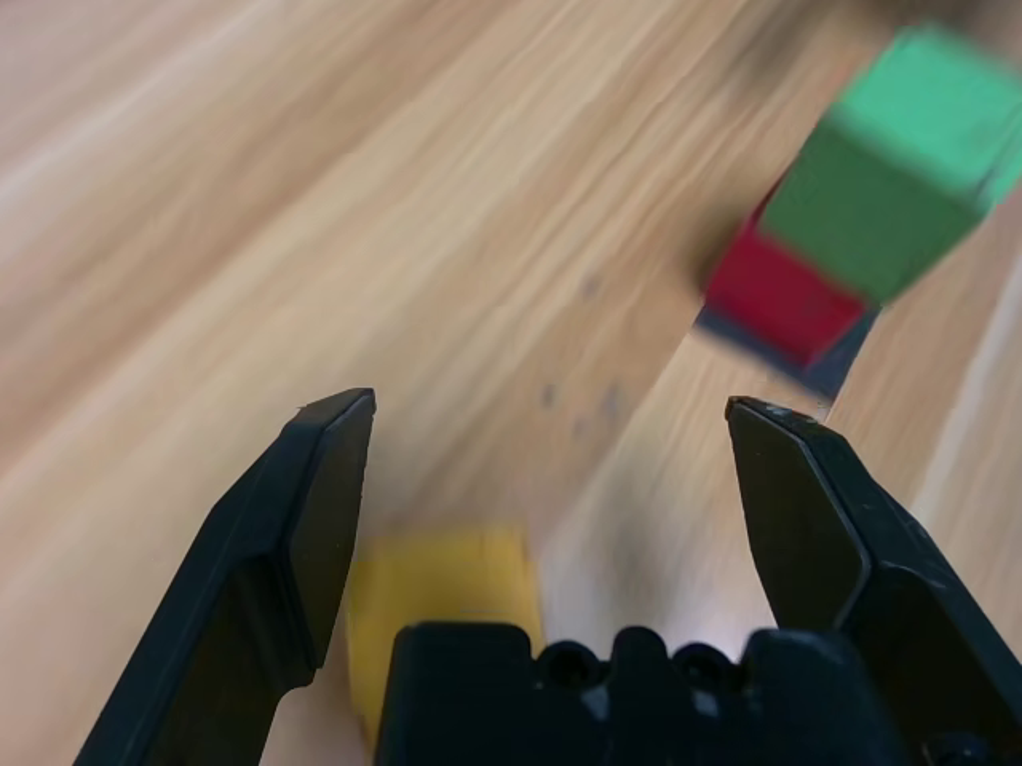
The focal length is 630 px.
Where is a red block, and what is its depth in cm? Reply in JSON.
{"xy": [764, 286], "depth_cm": 18.3}
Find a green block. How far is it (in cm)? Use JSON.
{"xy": [906, 163], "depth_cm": 13.4}
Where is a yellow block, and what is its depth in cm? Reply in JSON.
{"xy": [470, 575], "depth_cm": 12.9}
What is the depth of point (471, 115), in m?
0.239
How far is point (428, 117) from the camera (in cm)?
23.7
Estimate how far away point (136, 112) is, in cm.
23.3
